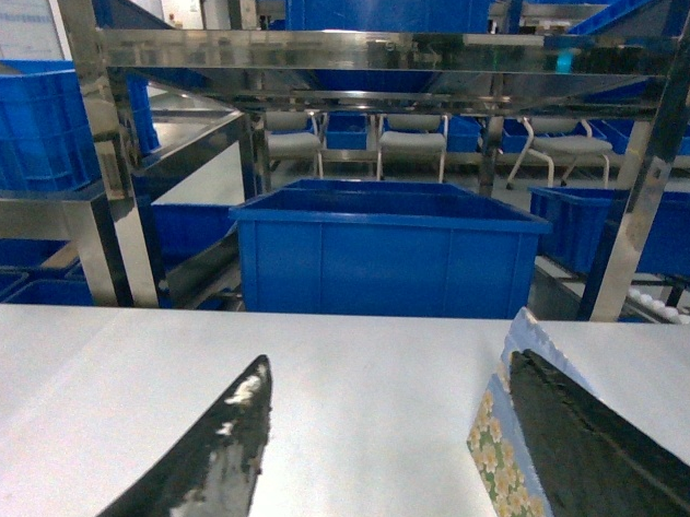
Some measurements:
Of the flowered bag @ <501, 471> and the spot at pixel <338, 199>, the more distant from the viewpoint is the spot at pixel <338, 199>.
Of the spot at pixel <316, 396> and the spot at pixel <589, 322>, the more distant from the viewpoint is the spot at pixel <589, 322>.
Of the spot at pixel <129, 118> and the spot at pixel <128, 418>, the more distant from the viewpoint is the spot at pixel <129, 118>.
